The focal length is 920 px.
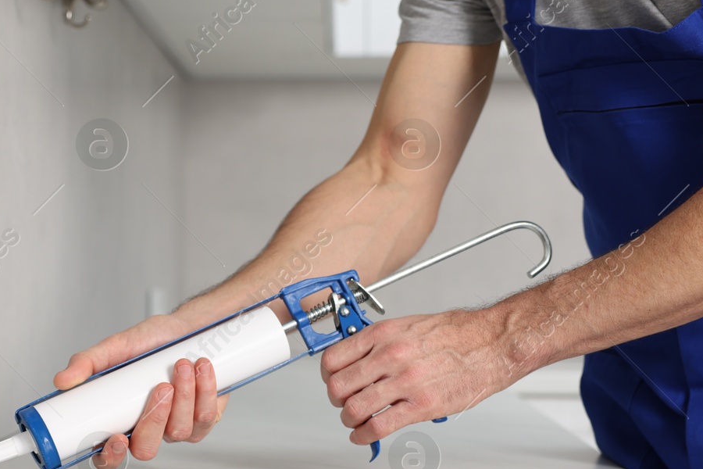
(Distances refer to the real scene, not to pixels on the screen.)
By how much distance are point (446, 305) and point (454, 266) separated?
0.11m

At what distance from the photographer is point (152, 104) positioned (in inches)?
82.2

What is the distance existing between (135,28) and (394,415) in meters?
1.30

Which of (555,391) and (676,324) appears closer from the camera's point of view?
(676,324)

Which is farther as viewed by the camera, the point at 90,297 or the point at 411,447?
the point at 90,297

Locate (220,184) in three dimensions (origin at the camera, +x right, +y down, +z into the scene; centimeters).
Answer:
(-36, -14, 254)

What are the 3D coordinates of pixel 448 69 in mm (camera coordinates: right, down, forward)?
(119, -204, 1174)

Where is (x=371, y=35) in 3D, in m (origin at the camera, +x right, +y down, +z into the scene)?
(0.04, -0.44, 2.07)

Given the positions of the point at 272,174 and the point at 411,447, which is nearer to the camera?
the point at 411,447

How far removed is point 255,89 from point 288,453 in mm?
1688

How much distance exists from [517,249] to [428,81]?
1.48m

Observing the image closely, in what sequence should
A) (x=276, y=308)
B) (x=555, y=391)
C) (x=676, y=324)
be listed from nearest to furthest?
(x=676, y=324), (x=276, y=308), (x=555, y=391)

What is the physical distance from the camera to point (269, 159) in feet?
8.37

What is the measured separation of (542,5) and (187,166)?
5.34 ft

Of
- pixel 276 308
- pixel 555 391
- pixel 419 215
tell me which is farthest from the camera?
pixel 555 391

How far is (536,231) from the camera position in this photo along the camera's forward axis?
0.94m

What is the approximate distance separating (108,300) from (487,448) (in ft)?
2.92

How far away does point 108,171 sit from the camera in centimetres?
166

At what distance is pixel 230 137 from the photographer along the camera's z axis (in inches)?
100

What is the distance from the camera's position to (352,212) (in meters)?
1.11

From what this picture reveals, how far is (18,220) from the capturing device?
1.12 m

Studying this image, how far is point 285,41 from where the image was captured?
210cm

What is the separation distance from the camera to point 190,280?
8.29ft
